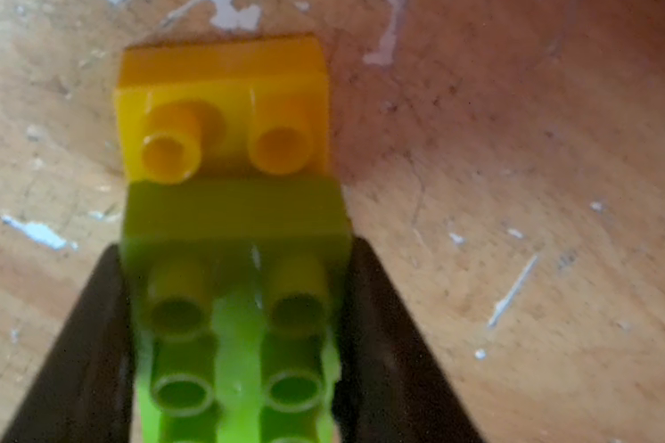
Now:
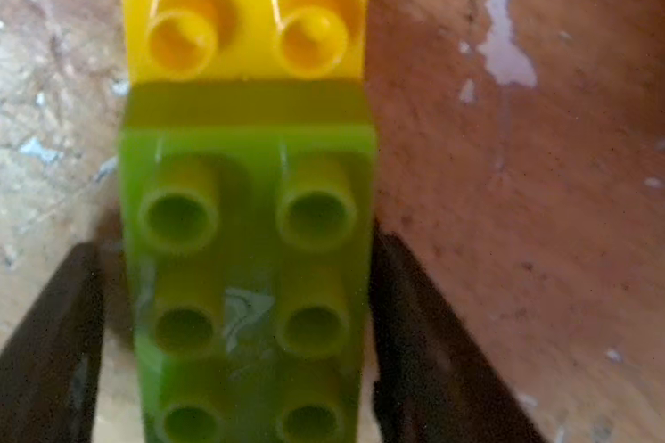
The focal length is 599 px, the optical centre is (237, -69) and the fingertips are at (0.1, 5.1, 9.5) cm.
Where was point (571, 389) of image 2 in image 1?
[552, 228]
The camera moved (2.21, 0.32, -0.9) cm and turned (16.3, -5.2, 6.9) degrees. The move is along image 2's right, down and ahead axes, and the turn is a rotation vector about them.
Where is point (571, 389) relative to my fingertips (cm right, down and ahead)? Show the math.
Match in image 1: (552, 228)
Lens distortion: small
Without the rotation = (552, 228) rotated by (-16.3, 5.2, -6.9) degrees = (760, 454)
Shift in x = 760 - 571 = 189 px
Pixels from centre = 760 - 237 = 523 px
Depth = (focal length × move right - pixels from centre × move ahead) / shift = (599 × 2.21 - 523 × (-0.9)) / 189 = (1323.79 - (-470.7)) / 189 = 1794.49 / 189 = 9.5 cm
Right of the camera ≈ 5.3 cm
Down from the camera ≈ 6.8 cm
From the fingertips = (right, down, depth) - fingertips = (5.3, 6.8, 9.5) - (0.1, 5.1, 9.5) = (5.2, 1.7, 0.0) cm
Would the fingertips close on that exact spot? no
